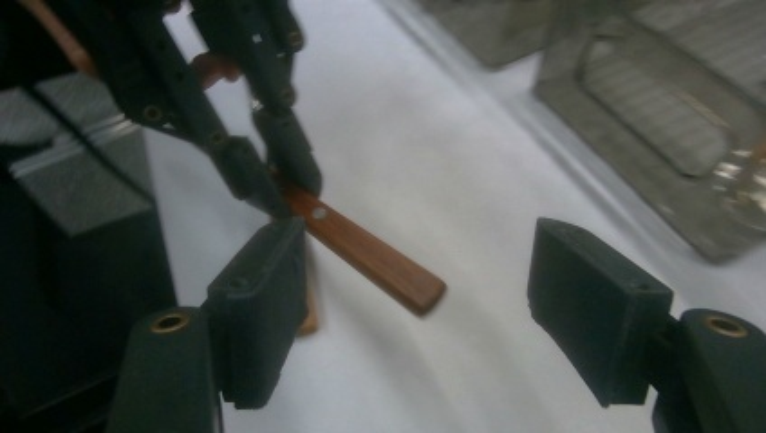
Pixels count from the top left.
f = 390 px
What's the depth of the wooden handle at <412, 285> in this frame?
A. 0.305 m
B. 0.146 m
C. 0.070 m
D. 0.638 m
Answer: B
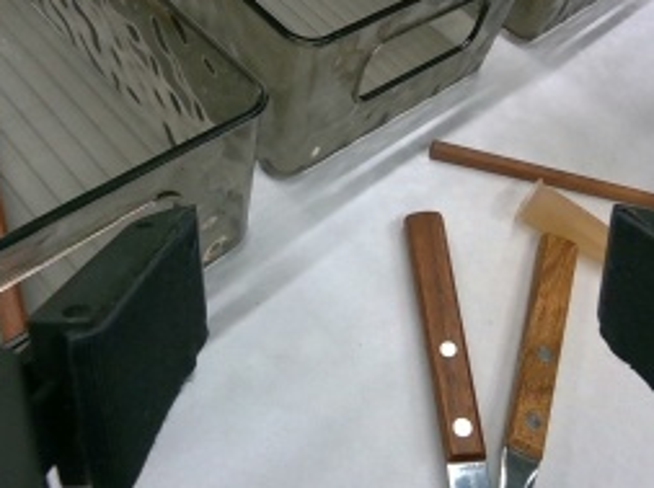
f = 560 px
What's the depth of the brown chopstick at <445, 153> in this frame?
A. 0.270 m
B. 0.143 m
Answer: A
